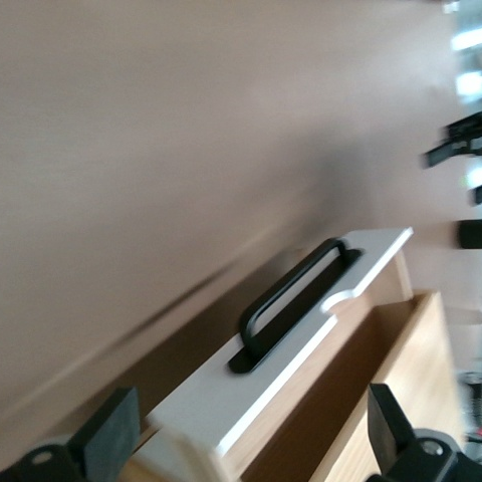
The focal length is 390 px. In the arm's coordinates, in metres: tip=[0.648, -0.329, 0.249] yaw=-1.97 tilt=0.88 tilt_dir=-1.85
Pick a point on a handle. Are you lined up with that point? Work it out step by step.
Handle: pixel (254, 350)
Spot straight below the gripper: (40, 324)
Offset right in the picture ≈ 0.095 m
Offset up in the picture ≈ -0.017 m
Picture right, in the arm's axes = (cos(yaw), sin(yaw)) = (cos(-1.97), sin(-1.97)) = (-0.389, -0.921)
Picture up, in the arm's axes = (-sin(yaw), cos(yaw)) = (0.921, -0.389)
Move = offset right * picture right + offset up * picture up = 0.095 * (-0.389, -0.921) + (-0.017) * (0.921, -0.389) = (-0.053, -0.081) m
Goal = tip + move = (0.648, -0.329) + (-0.053, -0.081) = (0.595, -0.410) m
Length of the move = sqrt((-0.053)^2 + (-0.081)^2) = 0.097 m
Lined up (within 0.02 m)? 0.097 >= 0.02, so no
